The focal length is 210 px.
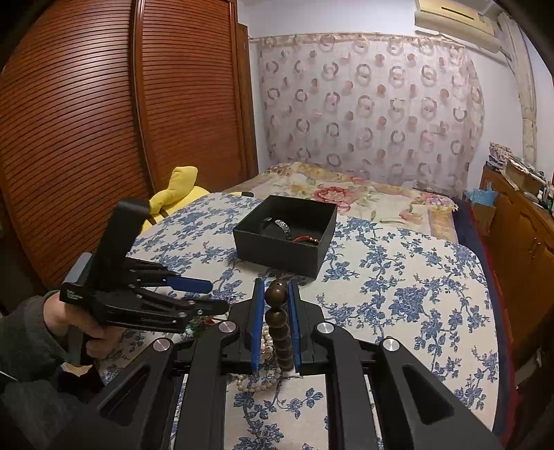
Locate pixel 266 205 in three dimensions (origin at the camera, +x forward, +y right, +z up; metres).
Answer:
(0.385, -0.017, 0.050)

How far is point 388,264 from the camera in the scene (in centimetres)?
29.8

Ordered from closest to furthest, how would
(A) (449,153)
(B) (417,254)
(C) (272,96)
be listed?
(B) (417,254)
(A) (449,153)
(C) (272,96)

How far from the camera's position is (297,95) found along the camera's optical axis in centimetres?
184.1

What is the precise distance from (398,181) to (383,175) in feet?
0.550

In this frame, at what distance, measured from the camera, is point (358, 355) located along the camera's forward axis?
6.1cm

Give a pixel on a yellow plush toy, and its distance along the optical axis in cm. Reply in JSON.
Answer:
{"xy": [180, 190], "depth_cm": 71.2}

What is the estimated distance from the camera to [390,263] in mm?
299

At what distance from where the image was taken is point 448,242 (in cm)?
32.1

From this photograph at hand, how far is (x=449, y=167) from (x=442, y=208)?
93.8cm

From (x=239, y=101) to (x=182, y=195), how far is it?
867mm

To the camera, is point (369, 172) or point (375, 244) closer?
point (375, 244)

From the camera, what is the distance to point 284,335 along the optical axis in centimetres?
12.3

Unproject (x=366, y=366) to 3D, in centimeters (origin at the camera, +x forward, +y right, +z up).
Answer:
(6.4, 3.4, -5.0)

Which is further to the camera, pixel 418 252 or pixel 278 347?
pixel 418 252

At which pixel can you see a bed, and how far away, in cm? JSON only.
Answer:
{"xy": [346, 194], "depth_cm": 119.0}

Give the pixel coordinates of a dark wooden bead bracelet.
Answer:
(277, 312)

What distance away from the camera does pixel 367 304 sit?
242 mm

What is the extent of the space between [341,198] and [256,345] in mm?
1164

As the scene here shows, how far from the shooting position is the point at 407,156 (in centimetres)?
164.9
